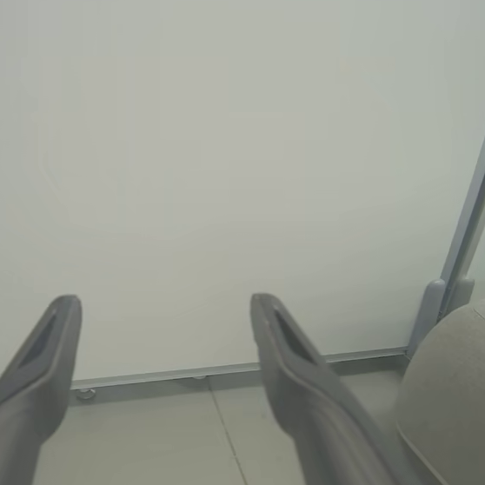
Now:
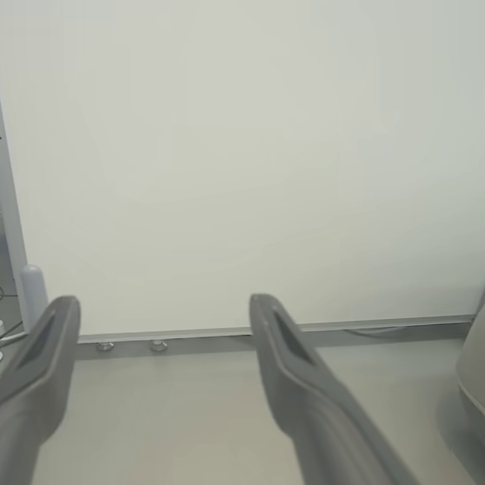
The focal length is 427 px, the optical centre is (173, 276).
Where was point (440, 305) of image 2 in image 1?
[374, 339]
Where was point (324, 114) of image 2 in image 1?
[254, 148]
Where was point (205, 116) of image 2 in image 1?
[127, 147]
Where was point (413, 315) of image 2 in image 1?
[349, 350]
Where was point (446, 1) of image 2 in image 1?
[373, 36]
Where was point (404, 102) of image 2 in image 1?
[334, 136]
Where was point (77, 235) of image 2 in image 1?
out of view
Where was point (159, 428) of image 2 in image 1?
out of view
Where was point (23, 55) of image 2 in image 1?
out of view
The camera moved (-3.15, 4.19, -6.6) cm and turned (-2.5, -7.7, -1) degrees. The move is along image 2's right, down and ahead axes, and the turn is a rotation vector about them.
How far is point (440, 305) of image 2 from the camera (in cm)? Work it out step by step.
Match in image 1: (374, 339)
Lens distortion: small
Corrected for the turn = (374, 339) rotated by (2.5, 7.7, 1) degrees = (447, 328)
Parallax in y = 328 - 305 = 23 px
Pixels from centre = 328 - 276 = 52 px
Depth = (focal length × move down - pixels from centre × move ahead) / parallax = (427 × 4.19 - 52 × (-6.6)) / 23 = (1789.13 - (-343.2)) / 23 = 2132.33 / 23 = 92.7 cm
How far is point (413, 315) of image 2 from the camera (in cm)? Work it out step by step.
Match in image 1: (349, 350)
Lens distortion: small
Corrected for the turn = (349, 350) rotated by (2.5, 7.7, 1) degrees = (418, 339)
Parallax in y = 339 - 315 = 24 px
Pixels from centre = 339 - 276 = 63 px
Depth = (focal length × move down - pixels from centre × move ahead) / parallax = (427 × 4.19 - 63 × (-6.6)) / 24 = (1789.13 - (-415.8)) / 24 = 2204.93 / 24 = 91.9 cm
